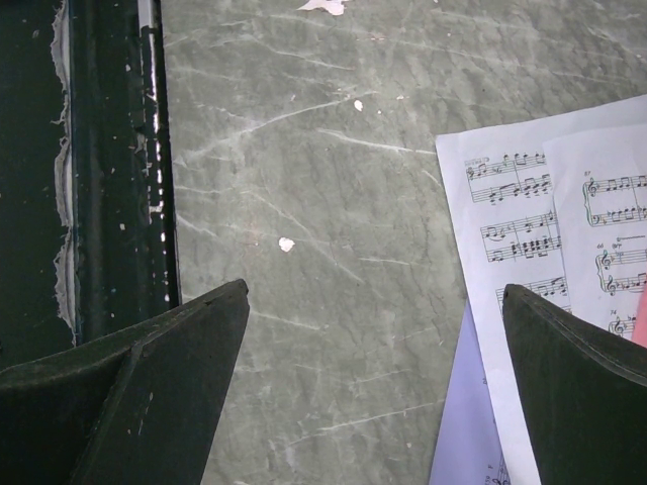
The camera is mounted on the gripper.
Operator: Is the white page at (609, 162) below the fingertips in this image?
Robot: No.
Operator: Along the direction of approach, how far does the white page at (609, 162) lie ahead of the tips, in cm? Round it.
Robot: The forward distance from the fingertips along the tool axis to the white page at (609, 162) is 13 cm.
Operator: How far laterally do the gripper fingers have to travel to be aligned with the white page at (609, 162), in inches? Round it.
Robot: For the fingers to line up with the white page at (609, 162), the hand should shift 6 in to the right.
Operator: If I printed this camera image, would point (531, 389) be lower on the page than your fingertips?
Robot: Yes.
